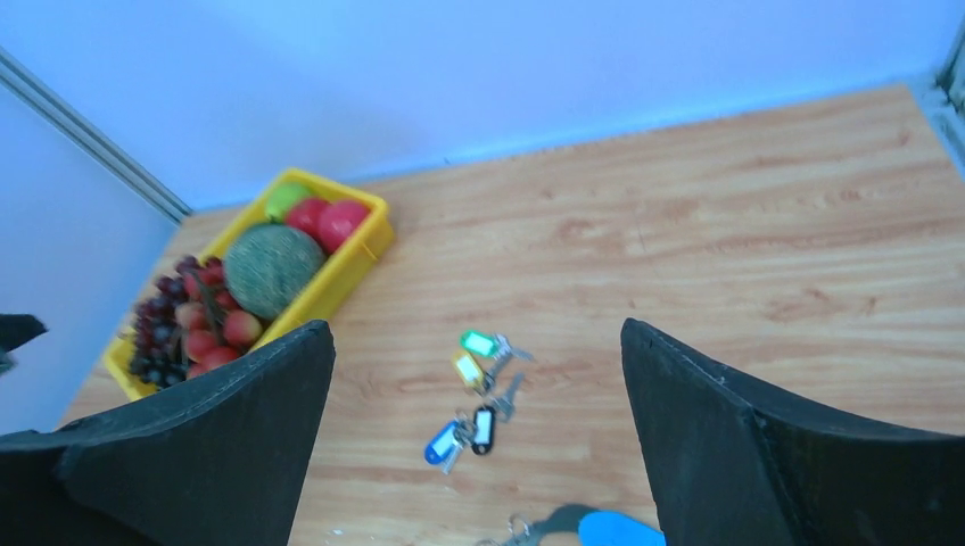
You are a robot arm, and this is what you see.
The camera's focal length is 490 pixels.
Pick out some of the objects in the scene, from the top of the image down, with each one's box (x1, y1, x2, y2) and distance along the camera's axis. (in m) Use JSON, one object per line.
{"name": "yellow plastic bin", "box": [104, 168, 394, 402], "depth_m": 0.614}
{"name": "green apple", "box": [265, 183, 313, 222], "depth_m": 0.708}
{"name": "red fruit", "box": [284, 197, 330, 245], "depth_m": 0.656}
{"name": "red fruit", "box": [315, 200, 369, 255], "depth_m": 0.626}
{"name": "green melon", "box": [223, 224, 325, 320], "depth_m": 0.563}
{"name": "dark grape bunch", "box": [130, 256, 200, 389], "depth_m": 0.614}
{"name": "red fruit", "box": [198, 265, 224, 287], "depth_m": 0.600}
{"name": "red fruit", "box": [174, 301, 207, 330], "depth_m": 0.591}
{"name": "red fruit", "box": [223, 309, 263, 348], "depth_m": 0.571}
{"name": "red fruit", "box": [184, 330, 218, 362], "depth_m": 0.575}
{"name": "green key", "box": [461, 330, 501, 358], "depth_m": 0.527}
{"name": "yellow key", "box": [452, 349, 486, 390], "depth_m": 0.509}
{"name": "black key", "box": [471, 405, 496, 455], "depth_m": 0.475}
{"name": "blue key", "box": [424, 420, 457, 465], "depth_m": 0.471}

